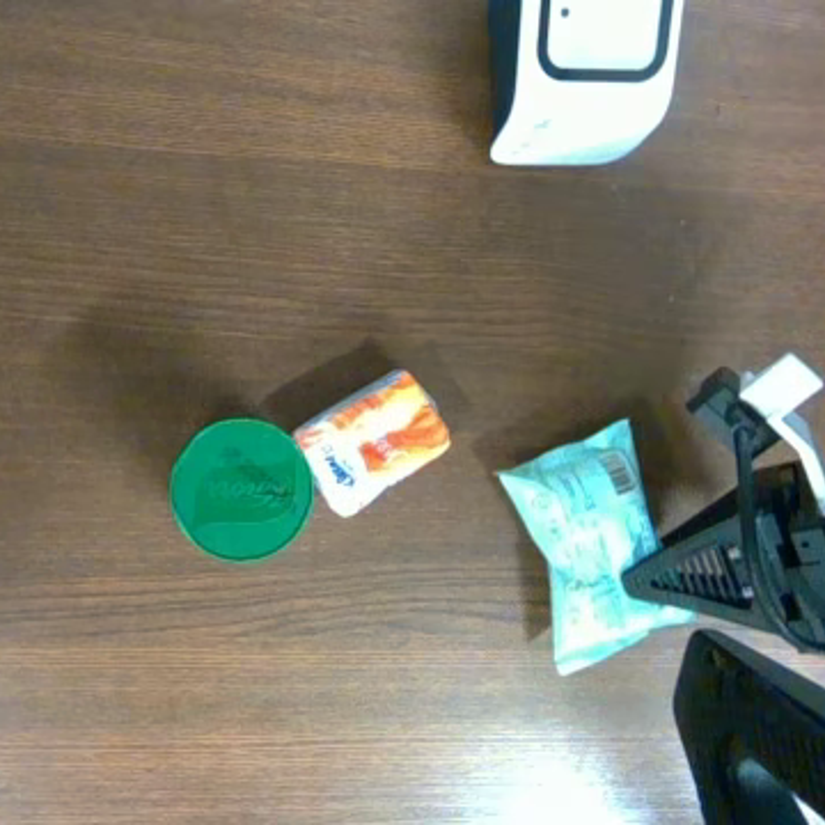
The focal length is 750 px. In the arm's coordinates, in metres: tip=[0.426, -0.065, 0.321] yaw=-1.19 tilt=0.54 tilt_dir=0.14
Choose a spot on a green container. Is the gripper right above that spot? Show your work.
Green container: at (239, 473)
Going straight down, the gripper lands at: (238, 522)
Gap right in the image ≈ 0.000 m
Gap up in the image ≈ 0.022 m
Image right, in the arm's axes = (cos(yaw), sin(yaw)) = (cos(-1.19), sin(-1.19)) = (0.372, -0.928)
Image up, in the arm's axes = (-sin(yaw), cos(yaw)) = (0.928, 0.372)
Move = gap right × image right + gap up × image up = 0.000 × (0.372, -0.928) + 0.022 × (0.928, 0.372) = (0.020, 0.008) m
Goal = tip + move = (0.426, -0.065) + (0.020, 0.008) = (0.446, -0.057) m
Length of the move = √(0.020² + 0.008²) = 0.022 m
Lined up (within 0.02 m)? 0.022 ≥ 0.02, so no
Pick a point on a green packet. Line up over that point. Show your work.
Green packet: at (576, 491)
Going straight down, the gripper lands at: (238, 522)
Gap right in the image ≈ 0.189 m
Gap up in the image ≈ 0.013 m
Image right, in the arm's axes = (cos(yaw), sin(yaw)) = (cos(-1.19), sin(-1.19)) = (0.372, -0.928)
Image up, in the arm's axes = (-sin(yaw), cos(yaw)) = (0.928, 0.372)
Move = gap right × image right + gap up × image up = 0.189 × (0.372, -0.928) + 0.013 × (0.928, 0.372) = (0.082, -0.171) m
Goal = tip + move = (0.426, -0.065) + (0.082, -0.171) = (0.508, -0.236) m
Length of the move = √(0.082² + (-0.171)²) = 0.190 m
Lined up to begin with (within 0.02 m)? 0.190 ≥ 0.02, so no
